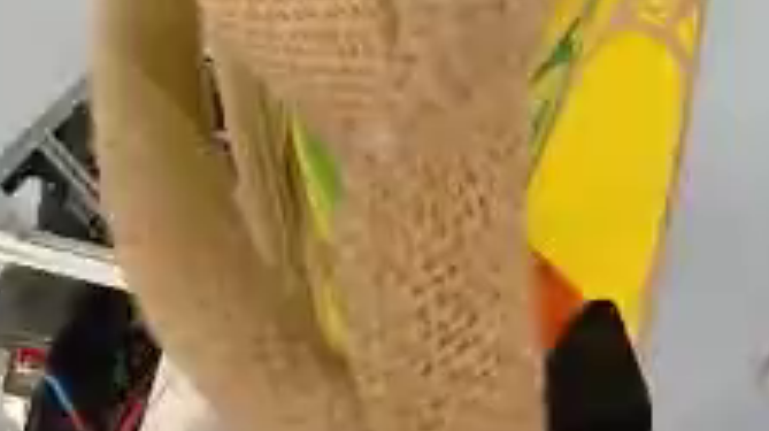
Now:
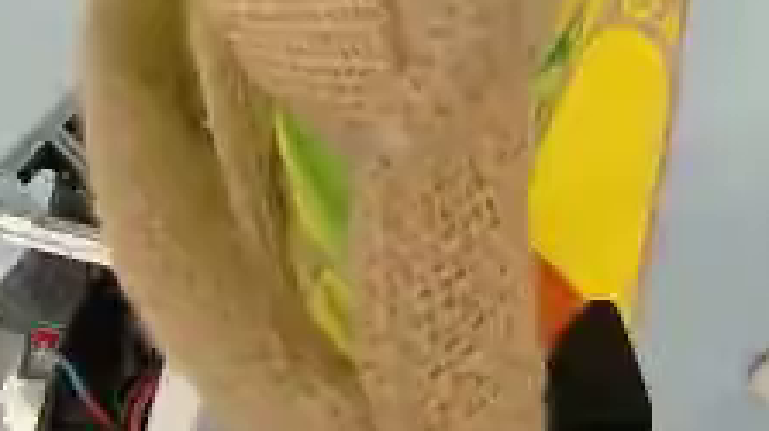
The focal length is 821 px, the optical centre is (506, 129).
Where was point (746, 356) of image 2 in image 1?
[758, 356]
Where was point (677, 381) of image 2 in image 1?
[688, 383]
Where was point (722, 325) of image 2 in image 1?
[734, 327]
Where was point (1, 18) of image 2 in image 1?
out of view
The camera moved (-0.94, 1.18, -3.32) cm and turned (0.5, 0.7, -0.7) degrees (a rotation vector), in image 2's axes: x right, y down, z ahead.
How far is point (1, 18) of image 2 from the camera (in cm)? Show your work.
Match in image 1: out of view, so can't triangulate
Depth ≈ 109.4 cm
